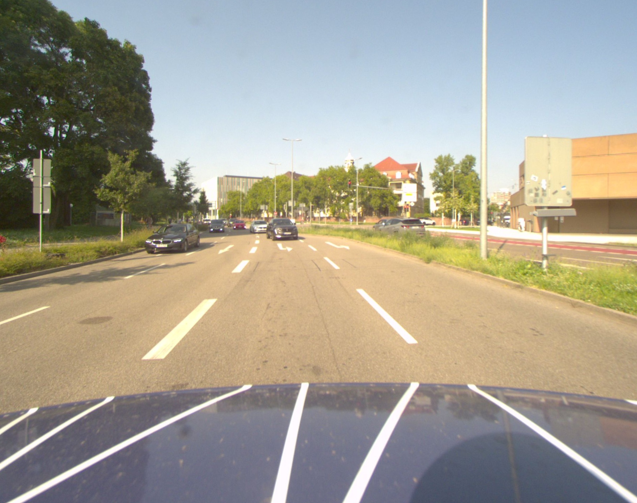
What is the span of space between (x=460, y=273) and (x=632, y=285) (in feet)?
10.7

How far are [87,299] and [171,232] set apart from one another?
11.0 metres

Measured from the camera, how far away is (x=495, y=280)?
299 inches

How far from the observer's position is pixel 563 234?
27946 millimetres

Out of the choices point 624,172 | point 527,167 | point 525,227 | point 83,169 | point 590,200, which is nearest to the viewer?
point 527,167

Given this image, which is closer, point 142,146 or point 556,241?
point 556,241

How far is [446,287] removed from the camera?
7.72m

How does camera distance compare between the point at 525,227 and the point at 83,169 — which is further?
the point at 525,227

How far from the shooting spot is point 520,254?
15154 millimetres

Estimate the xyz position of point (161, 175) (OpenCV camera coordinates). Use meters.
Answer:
(-14.90, -7.18, 29.36)

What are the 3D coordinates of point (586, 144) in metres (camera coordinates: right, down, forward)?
(20.40, -8.27, 25.10)

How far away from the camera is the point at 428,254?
10.7m

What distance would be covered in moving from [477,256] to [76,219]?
211 ft

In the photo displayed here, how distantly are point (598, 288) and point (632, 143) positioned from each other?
26.6m

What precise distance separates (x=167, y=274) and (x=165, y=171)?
23.0 metres

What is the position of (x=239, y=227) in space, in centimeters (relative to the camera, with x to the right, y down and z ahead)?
(-1198, -360, 4734)

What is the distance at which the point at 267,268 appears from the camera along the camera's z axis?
36.2ft

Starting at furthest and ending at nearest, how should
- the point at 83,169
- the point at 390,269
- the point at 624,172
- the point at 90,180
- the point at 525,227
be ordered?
the point at 525,227 > the point at 624,172 > the point at 90,180 > the point at 83,169 > the point at 390,269

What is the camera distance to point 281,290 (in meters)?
7.73

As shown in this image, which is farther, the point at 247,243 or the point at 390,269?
the point at 247,243

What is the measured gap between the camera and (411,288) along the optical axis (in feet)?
25.3

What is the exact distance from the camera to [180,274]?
33.6ft

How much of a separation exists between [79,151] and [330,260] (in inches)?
778
